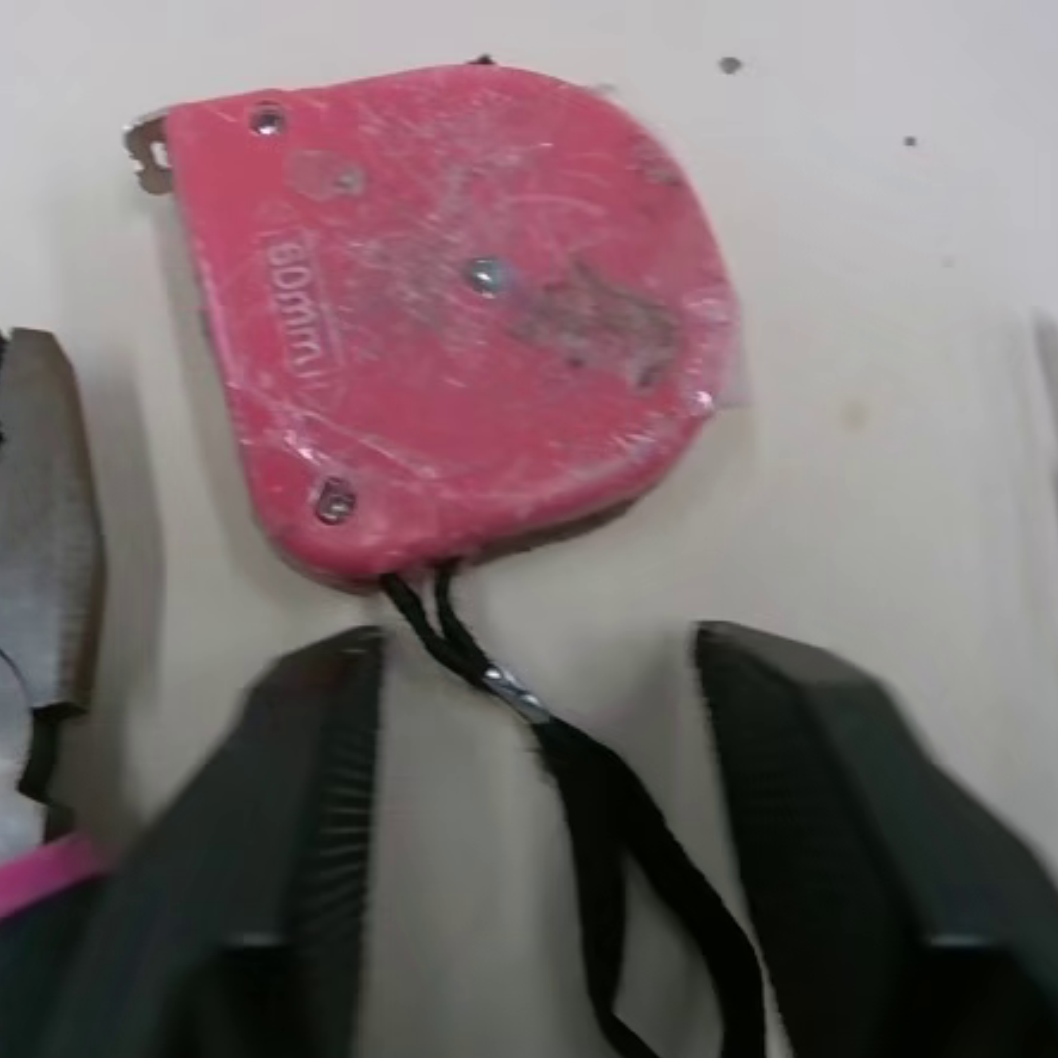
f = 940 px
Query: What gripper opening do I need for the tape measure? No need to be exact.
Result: Probably around 6 cm.
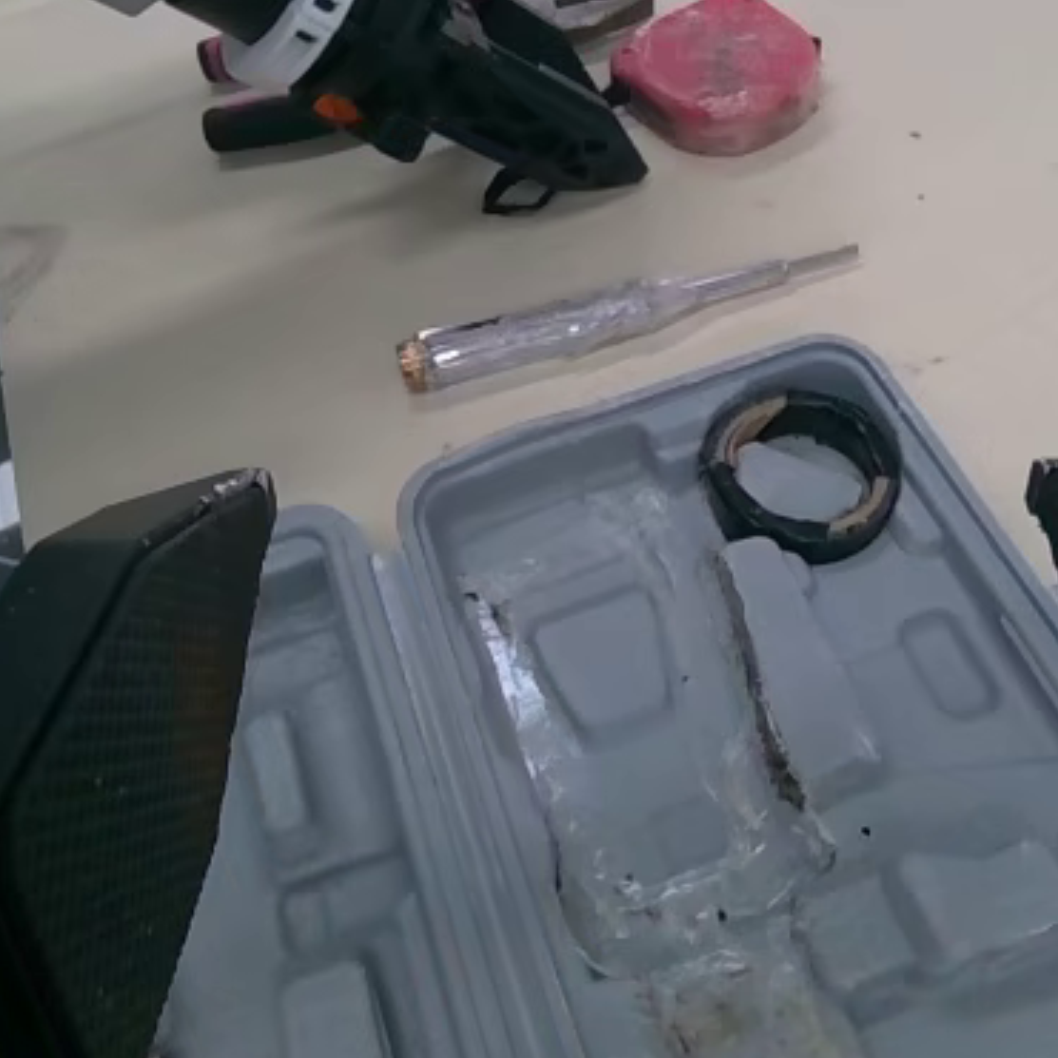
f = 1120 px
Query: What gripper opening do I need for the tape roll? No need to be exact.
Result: Probably around 5 cm.
